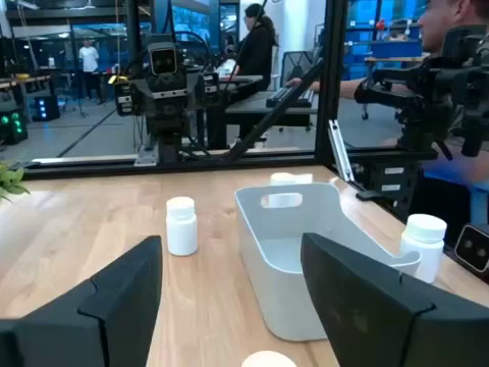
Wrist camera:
I'm curious how long the bottle at pixel [181, 217] is.
a) 5.7 in b) 3.1 in
Answer:
b)
How wide is the bottle at pixel [181, 217], for grasping purposes?
a) 0.2 in b) 0.3 in c) 1.5 in d) 0.7 in
Answer:
c)
